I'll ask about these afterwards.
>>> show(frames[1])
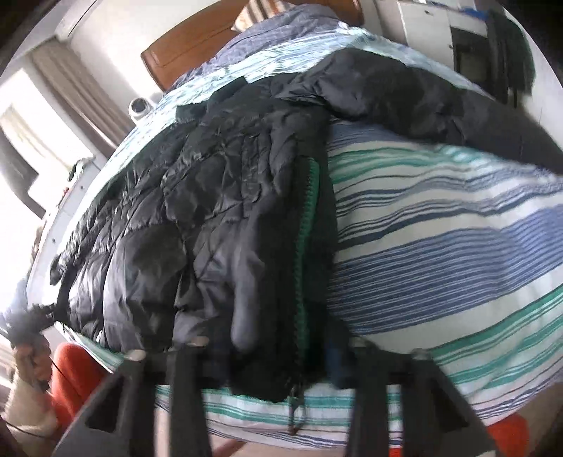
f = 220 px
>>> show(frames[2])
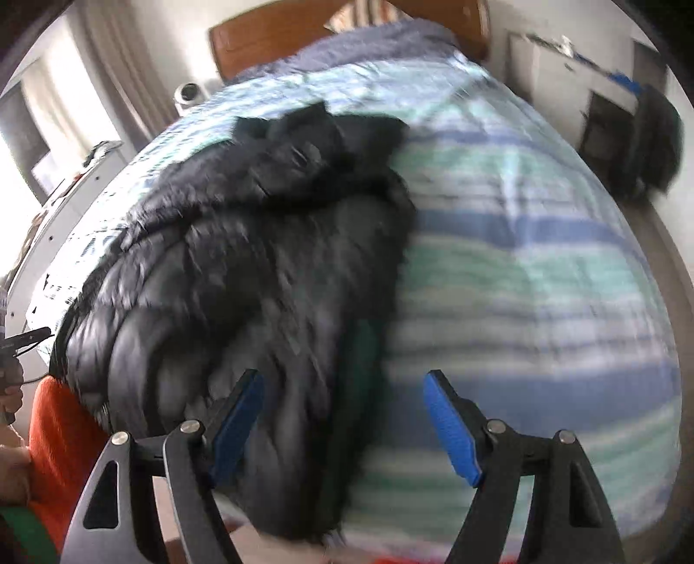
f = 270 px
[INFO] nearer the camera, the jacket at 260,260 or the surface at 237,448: The surface at 237,448.
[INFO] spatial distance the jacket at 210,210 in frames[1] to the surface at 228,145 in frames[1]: 9.8 centimetres.
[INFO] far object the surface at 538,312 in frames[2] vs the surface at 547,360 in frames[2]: The surface at 538,312 in frames[2].
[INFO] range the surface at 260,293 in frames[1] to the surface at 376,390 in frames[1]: 6.1 centimetres.
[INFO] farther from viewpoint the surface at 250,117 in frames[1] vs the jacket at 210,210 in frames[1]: The surface at 250,117 in frames[1].
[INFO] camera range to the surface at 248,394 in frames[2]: 9.4 centimetres.
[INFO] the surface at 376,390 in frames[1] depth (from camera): 4.9 centimetres.
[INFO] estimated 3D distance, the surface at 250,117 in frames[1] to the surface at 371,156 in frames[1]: 17.4 centimetres.
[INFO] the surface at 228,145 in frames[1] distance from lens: 22.8 centimetres.
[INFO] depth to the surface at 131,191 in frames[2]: 53.2 centimetres.
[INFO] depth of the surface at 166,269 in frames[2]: 23.1 centimetres.
